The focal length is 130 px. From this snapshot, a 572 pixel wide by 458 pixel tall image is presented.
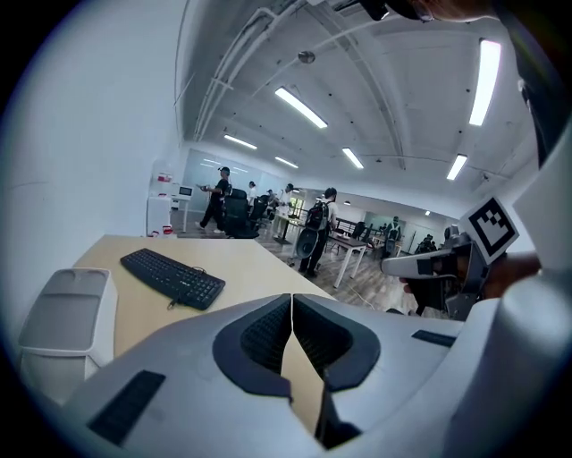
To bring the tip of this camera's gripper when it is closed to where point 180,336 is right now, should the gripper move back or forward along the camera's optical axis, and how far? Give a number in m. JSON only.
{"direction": "back", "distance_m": 0.058}

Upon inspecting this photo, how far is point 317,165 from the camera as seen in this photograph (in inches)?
220.02

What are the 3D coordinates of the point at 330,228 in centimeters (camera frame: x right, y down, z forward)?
(62.2, -0.3, 200.3)

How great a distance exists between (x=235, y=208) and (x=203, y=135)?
3.729m

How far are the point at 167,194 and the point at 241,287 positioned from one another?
1.773m

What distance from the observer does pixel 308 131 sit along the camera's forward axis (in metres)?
3.737

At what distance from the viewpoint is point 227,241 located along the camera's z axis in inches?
34.09

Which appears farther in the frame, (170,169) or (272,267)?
(170,169)

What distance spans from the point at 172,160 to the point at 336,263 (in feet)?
14.787

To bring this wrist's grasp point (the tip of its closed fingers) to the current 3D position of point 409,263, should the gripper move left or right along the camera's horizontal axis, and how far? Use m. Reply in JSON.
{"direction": "right", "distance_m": 0.148}

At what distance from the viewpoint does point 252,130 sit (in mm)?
4062

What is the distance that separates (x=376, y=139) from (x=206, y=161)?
541.7 cm

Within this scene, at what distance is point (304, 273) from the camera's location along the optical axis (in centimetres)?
221.2

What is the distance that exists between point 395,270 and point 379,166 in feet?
17.738

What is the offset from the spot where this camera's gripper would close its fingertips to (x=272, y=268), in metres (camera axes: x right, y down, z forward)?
(-0.095, 0.151, 0.561)

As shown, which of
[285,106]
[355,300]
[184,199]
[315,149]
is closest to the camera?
[355,300]

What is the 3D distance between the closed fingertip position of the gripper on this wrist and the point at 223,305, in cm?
36.7

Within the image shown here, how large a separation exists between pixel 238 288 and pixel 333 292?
175.7 cm

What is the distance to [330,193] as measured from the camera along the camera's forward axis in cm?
200.7

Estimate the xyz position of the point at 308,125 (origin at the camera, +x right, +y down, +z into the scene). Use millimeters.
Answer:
(576, -3046, 3412)

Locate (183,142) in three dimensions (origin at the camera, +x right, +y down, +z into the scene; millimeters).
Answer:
(-3468, -2833, 3330)

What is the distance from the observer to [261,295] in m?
0.452

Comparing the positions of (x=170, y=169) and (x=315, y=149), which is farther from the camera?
(x=315, y=149)

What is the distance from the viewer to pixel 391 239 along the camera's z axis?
3938mm

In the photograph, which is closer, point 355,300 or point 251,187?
point 355,300

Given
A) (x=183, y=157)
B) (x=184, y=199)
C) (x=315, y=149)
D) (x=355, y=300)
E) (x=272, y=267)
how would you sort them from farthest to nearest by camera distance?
(x=315, y=149) → (x=183, y=157) → (x=184, y=199) → (x=355, y=300) → (x=272, y=267)

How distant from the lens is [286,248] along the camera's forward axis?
3.309 metres
